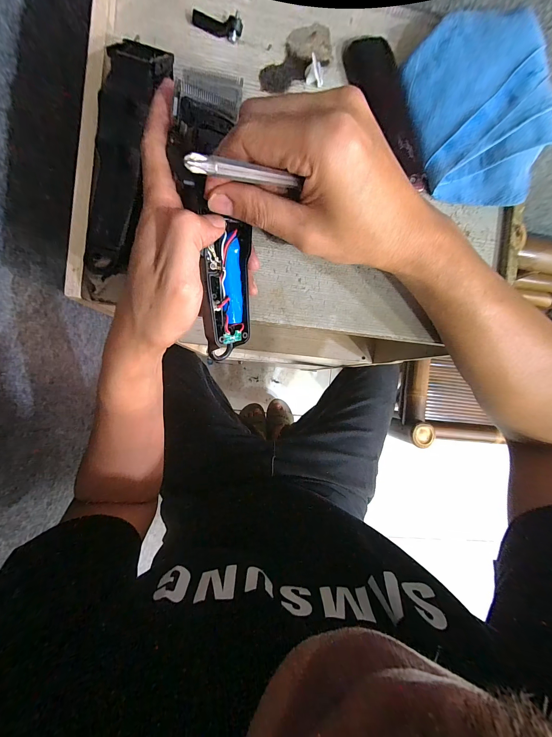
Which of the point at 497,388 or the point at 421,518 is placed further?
the point at 421,518

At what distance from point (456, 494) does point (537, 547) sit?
236 mm

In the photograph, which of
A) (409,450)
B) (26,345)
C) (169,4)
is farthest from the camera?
(409,450)

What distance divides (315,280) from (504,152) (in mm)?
193

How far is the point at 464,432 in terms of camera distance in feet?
2.66

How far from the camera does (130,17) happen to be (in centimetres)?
25.5

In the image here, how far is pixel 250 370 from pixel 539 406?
3.235 ft

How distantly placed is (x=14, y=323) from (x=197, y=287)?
312 mm

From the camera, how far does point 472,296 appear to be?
19.4 centimetres

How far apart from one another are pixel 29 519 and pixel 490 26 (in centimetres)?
72.8

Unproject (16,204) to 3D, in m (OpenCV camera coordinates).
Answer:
(-0.302, -0.188, 0.349)

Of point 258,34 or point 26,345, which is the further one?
point 26,345

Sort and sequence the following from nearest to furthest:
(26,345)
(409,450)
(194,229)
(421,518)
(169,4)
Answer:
(194,229)
(169,4)
(26,345)
(421,518)
(409,450)

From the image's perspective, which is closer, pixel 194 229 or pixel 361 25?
pixel 194 229

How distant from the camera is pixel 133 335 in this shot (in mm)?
203

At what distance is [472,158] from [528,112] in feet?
0.14

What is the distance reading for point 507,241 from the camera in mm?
266

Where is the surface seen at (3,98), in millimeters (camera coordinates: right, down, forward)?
(-293, -289, 331)

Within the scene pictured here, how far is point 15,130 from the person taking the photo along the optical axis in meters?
0.35

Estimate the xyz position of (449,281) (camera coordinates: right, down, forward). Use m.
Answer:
(0.121, -0.058, 0.190)

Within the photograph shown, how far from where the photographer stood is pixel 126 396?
0.796 feet

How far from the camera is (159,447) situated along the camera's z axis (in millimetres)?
326

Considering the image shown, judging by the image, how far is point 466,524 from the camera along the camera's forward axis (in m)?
0.35
